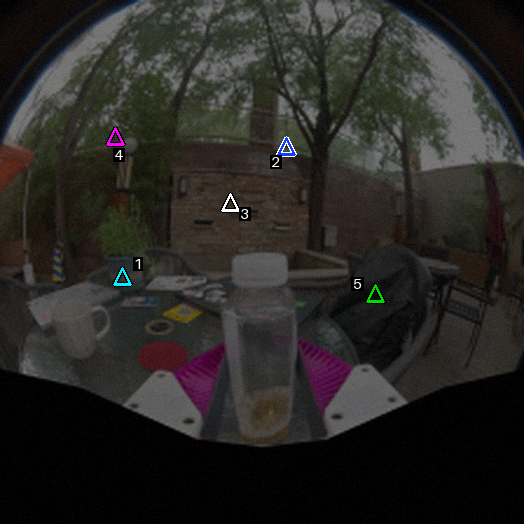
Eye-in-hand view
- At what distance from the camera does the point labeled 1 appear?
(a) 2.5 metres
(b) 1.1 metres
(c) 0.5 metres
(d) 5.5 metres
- c
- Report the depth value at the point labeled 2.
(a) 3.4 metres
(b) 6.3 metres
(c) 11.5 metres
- a
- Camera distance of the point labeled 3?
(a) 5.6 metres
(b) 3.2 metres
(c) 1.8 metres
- b
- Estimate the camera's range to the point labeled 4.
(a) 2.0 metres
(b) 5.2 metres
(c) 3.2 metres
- a
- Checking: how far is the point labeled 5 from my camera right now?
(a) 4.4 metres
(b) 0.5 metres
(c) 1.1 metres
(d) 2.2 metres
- b
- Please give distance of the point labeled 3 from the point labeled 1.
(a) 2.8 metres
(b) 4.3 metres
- a
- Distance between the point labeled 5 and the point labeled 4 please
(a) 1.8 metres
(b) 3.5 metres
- b
